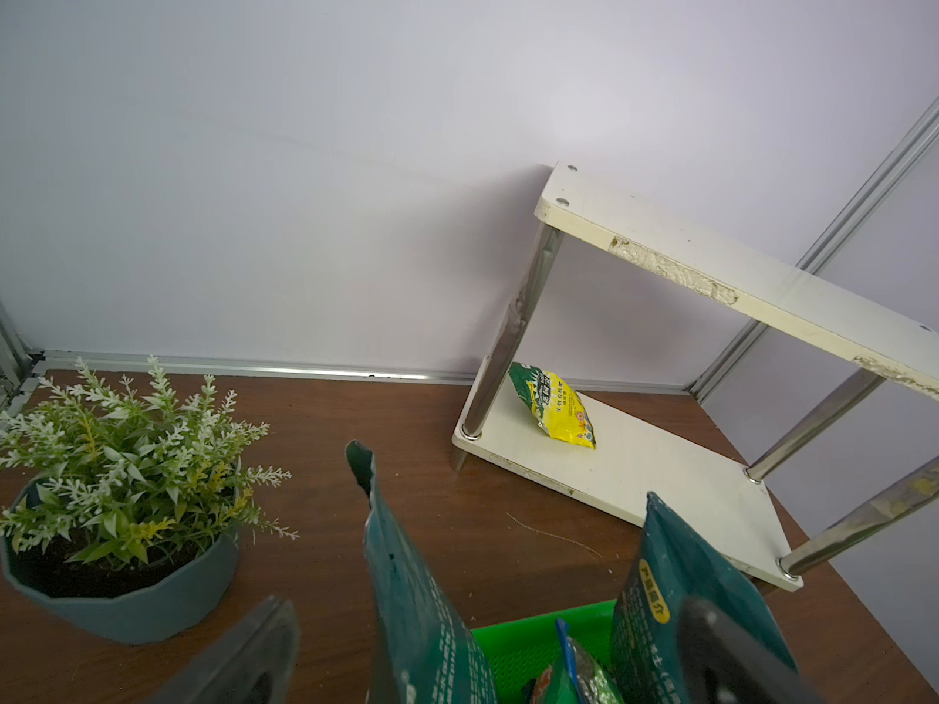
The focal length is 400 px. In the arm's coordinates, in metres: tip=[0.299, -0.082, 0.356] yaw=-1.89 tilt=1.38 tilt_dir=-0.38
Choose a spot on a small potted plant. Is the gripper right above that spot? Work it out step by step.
Small potted plant: pixel (113, 534)
Where the gripper would land: below the picture
Error right in the picture: about -0.168 m
Error up in the picture: about 0.081 m
Picture right, in the arm's axes = (cos(yaw), sin(yaw)) = (cos(-1.89), sin(-1.89)) = (-0.314, -0.949)
Picture up, in the arm's axes = (-sin(yaw), cos(yaw)) = (0.949, -0.314)
Move = error right * picture right + error up * picture up = -0.168 * (-0.314, -0.949) + 0.081 * (0.949, -0.314) = (0.130, 0.134) m
Goal = tip + move = (0.299, -0.082) + (0.130, 0.134) = (0.429, 0.052) m
Length of the move = sqrt(0.130^2 + 0.134^2) = 0.187 m
Lined up (within 0.02 m)? 0.187 >= 0.02, so no
